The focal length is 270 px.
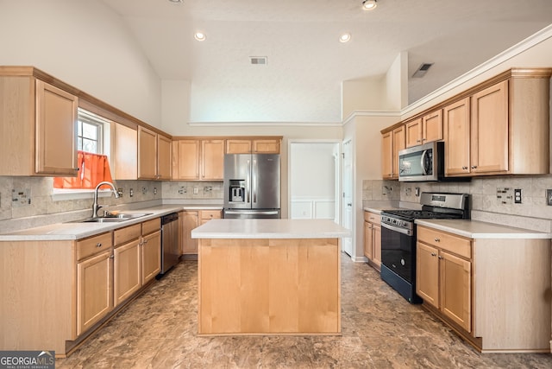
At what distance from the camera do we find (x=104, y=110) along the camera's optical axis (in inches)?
114

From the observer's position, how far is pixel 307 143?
5215 millimetres

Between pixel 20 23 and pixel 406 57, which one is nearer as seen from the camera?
pixel 20 23

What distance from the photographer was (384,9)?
3.49 m

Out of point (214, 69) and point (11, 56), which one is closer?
point (11, 56)

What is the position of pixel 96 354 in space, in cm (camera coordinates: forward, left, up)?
(202, 134, -127)

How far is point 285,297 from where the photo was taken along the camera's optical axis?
7.36 feet

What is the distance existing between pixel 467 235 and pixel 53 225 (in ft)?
11.6

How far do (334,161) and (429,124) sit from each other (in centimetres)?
449

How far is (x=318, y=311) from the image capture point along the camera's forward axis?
225cm

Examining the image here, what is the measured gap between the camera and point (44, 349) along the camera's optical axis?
1.98m

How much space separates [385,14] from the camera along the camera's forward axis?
360 centimetres

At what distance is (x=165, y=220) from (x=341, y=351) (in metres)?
2.80

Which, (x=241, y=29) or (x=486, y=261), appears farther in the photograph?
(x=241, y=29)

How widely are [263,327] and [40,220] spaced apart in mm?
2147

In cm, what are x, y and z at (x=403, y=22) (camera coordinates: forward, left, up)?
(381, -179, 227)

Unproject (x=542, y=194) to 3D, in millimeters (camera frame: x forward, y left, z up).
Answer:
(2143, -2107, -75)

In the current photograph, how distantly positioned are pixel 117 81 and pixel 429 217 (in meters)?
4.27

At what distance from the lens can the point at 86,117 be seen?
126 inches

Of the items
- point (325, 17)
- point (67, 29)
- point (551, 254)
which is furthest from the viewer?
point (325, 17)

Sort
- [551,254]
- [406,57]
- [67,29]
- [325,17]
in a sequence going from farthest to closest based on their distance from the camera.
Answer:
1. [406,57]
2. [325,17]
3. [67,29]
4. [551,254]

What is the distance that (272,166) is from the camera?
4641 millimetres

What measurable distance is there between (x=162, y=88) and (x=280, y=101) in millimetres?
2303
